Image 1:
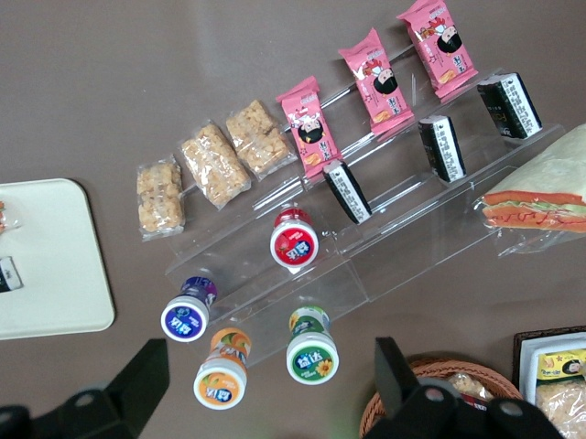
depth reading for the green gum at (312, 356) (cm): 37
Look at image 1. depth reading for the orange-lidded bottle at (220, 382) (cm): 37
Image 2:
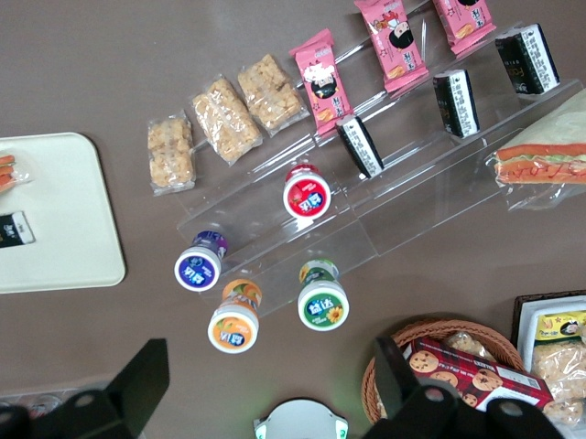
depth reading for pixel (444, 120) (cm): 44
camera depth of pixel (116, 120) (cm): 54
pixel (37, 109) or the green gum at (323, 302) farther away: pixel (37, 109)
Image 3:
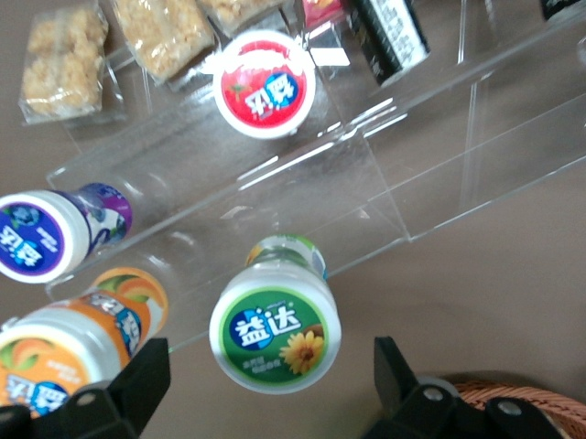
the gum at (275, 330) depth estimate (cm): 14
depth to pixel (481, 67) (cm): 34
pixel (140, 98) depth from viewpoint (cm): 35
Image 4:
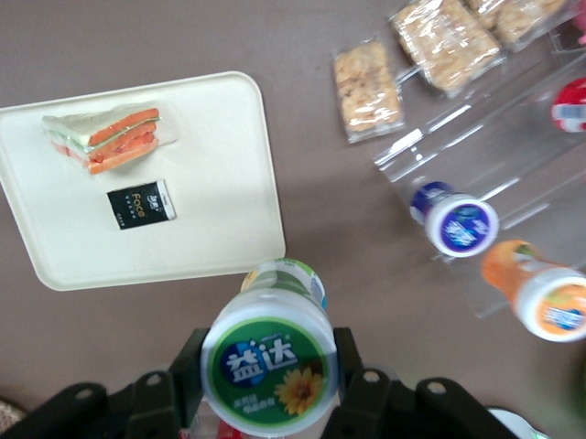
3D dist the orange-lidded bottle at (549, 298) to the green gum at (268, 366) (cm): 23
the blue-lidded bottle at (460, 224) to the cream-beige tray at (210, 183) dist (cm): 32
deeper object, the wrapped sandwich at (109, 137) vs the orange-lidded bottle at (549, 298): wrapped sandwich
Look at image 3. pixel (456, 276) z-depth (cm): 38
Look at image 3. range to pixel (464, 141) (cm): 35
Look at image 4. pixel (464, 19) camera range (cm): 37
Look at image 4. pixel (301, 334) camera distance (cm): 13
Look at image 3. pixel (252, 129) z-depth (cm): 19
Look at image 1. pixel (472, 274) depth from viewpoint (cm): 59
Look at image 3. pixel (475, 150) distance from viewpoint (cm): 35
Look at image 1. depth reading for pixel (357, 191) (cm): 41
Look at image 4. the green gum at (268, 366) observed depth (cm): 13
